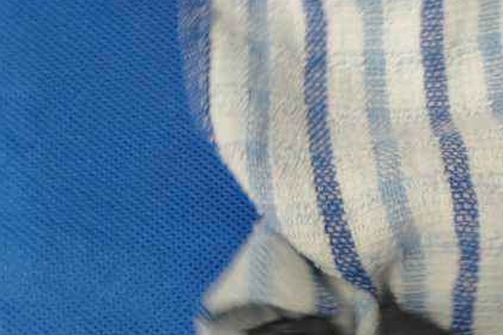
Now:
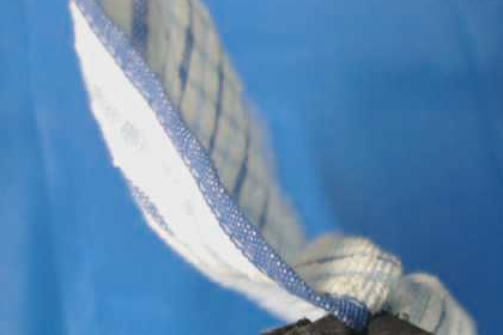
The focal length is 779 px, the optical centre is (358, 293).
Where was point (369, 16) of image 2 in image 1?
out of view
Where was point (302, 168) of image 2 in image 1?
out of view
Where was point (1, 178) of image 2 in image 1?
out of view
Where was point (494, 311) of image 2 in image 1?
out of view
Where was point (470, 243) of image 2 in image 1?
out of view
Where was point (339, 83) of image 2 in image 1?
out of view
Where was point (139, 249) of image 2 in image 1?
out of view
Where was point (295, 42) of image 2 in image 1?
out of view
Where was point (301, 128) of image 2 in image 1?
out of view
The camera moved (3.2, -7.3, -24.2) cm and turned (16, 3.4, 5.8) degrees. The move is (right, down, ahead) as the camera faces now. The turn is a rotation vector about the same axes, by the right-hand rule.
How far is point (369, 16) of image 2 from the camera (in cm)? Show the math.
Same point in image 1: out of view, so can't triangulate
Depth ≈ 50.5 cm
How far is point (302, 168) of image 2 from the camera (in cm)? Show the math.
Same point in image 1: out of view, so can't triangulate
Depth ≈ 47.1 cm
